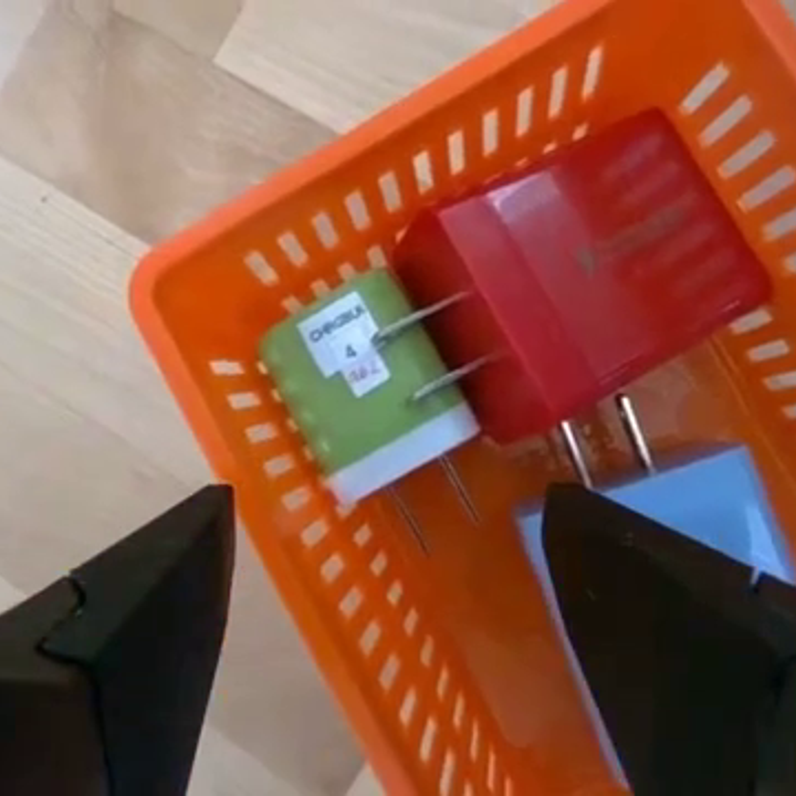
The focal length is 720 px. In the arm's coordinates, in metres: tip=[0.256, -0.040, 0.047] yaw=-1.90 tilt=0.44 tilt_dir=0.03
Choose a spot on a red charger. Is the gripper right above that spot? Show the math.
Red charger: pixel (591, 264)
Spot straight below the gripper: (419, 485)
Offset right in the picture ≈ 0.033 m
Offset up in the picture ≈ 0.043 m
Picture right, in the arm's axes = (cos(yaw), sin(yaw)) = (cos(-1.90), sin(-1.90)) = (-0.323, -0.946)
Picture up, in the arm's axes = (-sin(yaw), cos(yaw)) = (0.946, -0.323)
Move = offset right × picture right + offset up × picture up = 0.033 × (-0.323, -0.946) + 0.043 × (0.946, -0.323) = (0.030, -0.045) m
Target = tip + move = (0.256, -0.040) + (0.030, -0.045) = (0.286, -0.085) m
Length of the move = √(0.030² + (-0.045)²) = 0.054 m
Lined up (within 0.02 m)? 0.054 ≥ 0.02, so no
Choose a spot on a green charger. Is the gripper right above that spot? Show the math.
Green charger: pixel (365, 385)
Spot straight below the gripper: (419, 485)
Offset right in the picture ≈ -0.008 m
Offset up in the picture ≈ 0.021 m
Picture right, in the arm's axes = (cos(yaw), sin(yaw)) = (cos(-1.90), sin(-1.90)) = (-0.323, -0.946)
Picture up, in the arm's axes = (-sin(yaw), cos(yaw)) = (0.946, -0.323)
Move = offset right × picture right + offset up × picture up = -0.008 × (-0.323, -0.946) + 0.021 × (0.946, -0.323) = (0.022, 0.001) m
Target = tip + move = (0.256, -0.040) + (0.022, 0.001) = (0.278, -0.039) m
Length of the move = √(0.022² + 0.001²) = 0.022 m
Lined up (within 0.02 m)? 0.022 ≥ 0.02, so no
